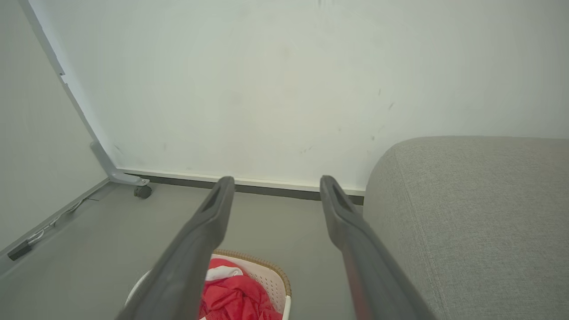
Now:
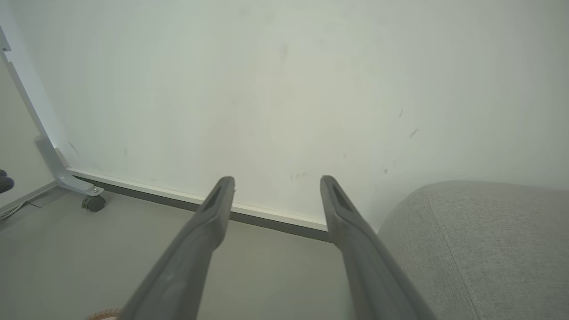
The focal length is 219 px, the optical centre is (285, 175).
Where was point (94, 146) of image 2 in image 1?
[137, 146]
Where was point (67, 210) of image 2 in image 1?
[121, 200]
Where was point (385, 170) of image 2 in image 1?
[370, 138]
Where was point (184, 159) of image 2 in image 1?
[213, 147]
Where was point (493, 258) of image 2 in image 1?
[419, 175]
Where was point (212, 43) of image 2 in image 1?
[230, 55]
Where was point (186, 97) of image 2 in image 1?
[212, 98]
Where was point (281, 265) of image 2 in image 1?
[297, 221]
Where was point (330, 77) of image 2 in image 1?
[320, 72]
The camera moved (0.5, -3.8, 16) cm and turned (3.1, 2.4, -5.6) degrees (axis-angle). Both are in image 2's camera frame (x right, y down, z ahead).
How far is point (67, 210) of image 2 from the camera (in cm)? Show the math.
Same point in image 1: (121, 200)
Lens distortion: too large to triangulate
Depth ≈ 72.5 cm
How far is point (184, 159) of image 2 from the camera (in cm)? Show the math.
Same point in image 1: (213, 147)
Lens distortion: small
Corrected for the turn = (213, 147) rotated by (-3.1, -2.4, 5.6) degrees = (206, 151)
Shift in x = 206 - 184 = 22 px
Pixels from centre = 206 - 285 = -79 px
Depth = (focal length * move right - pixels from centre * move ahead) / shift = (219 * 0.5 - (-79) * 16) / 22 = (109.5 - (-1264)) / 22 = 1373.5 / 22 = 62.4 cm
